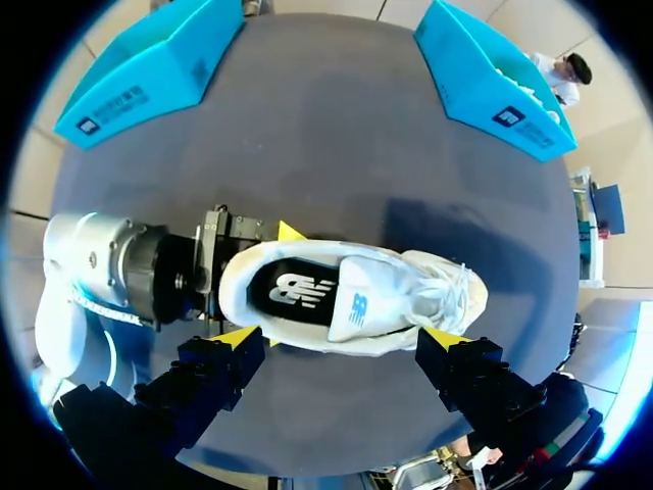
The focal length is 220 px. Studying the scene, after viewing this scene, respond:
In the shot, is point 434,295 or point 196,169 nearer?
point 434,295

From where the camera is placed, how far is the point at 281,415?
22.4 centimetres

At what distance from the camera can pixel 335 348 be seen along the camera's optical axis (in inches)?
5.80

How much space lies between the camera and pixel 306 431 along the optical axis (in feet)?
0.750

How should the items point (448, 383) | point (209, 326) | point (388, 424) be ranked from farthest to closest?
point (388, 424) → point (209, 326) → point (448, 383)

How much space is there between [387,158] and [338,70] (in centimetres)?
18.2

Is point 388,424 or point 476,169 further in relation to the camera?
point 476,169

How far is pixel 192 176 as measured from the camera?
21.9 cm

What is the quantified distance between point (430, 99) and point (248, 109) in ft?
0.981

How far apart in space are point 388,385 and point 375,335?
0.153 m

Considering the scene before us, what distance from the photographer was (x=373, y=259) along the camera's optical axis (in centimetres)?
15.8

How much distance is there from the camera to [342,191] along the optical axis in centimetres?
25.1

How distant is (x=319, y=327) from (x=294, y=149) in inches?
8.19

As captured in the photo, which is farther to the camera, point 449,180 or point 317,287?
point 449,180

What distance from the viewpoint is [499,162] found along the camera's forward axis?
0.307m

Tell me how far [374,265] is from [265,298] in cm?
10.6

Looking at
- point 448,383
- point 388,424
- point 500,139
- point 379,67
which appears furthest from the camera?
point 500,139

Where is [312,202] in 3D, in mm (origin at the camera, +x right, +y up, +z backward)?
(-32, 56, -245)

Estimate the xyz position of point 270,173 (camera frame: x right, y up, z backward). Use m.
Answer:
(-0.084, 0.094, -0.238)

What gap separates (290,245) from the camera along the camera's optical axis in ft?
0.506

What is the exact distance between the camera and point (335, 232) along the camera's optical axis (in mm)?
248

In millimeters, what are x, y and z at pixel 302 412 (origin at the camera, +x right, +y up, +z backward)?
(-52, -221, -230)

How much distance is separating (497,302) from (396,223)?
238 millimetres
